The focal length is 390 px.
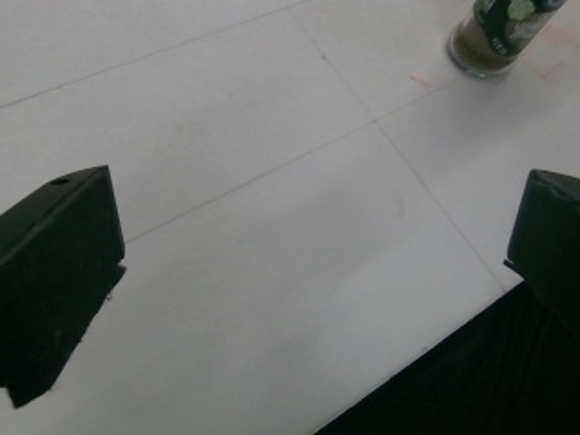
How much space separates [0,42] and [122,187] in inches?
4.24

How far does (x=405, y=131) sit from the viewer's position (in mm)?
212

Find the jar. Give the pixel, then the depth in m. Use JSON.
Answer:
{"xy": [499, 37], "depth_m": 0.210}

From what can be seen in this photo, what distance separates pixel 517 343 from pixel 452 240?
0.054 meters

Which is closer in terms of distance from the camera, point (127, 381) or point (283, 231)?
point (127, 381)

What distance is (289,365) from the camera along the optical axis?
16.0 cm

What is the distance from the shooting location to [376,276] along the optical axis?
17.9 centimetres

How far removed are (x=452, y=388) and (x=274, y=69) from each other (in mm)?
181

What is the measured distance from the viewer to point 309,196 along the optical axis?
0.190 metres

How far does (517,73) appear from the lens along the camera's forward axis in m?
0.239

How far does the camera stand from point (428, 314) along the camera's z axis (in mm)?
176

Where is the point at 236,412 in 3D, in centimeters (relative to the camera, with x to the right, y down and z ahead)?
(-2.1, 7.5, 15.1)

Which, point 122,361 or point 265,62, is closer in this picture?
point 122,361

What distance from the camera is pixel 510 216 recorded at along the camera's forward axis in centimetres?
20.0

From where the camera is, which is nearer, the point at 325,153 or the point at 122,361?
the point at 122,361

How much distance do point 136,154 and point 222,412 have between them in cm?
12.0

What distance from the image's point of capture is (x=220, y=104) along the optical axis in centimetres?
20.4

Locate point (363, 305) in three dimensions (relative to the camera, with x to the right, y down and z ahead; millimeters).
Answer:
(32, 39, 174)
